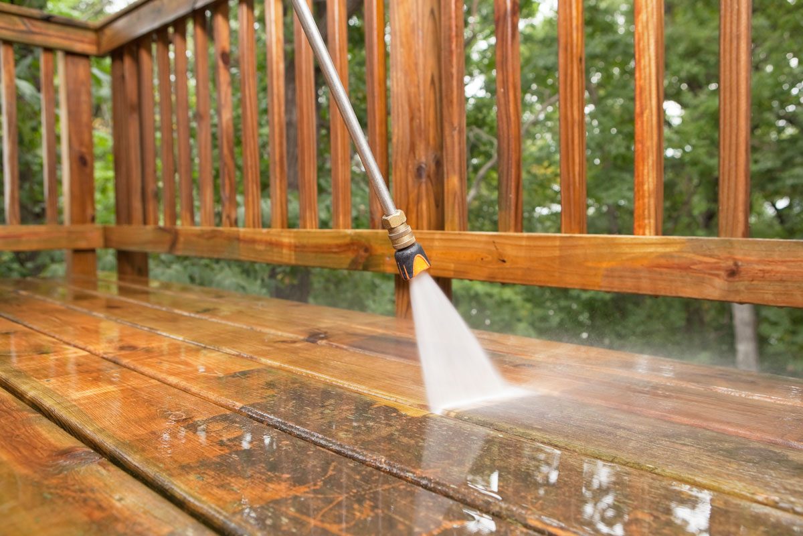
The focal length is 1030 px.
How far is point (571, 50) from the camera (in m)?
2.632
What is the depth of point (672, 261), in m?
2.474
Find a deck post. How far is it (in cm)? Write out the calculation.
Position in the image: (77, 155)
Opposite edges: (73, 53), (81, 275)
Size in pixels = sqrt((81 - 73)^2 + (275 - 53)^2) = 222 px
Physical size: about 88.0 cm
Depth = focal length * physical size / size in pixels = 1030 * 88.0 / 222 = 408.3 cm
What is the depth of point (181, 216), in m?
3.712
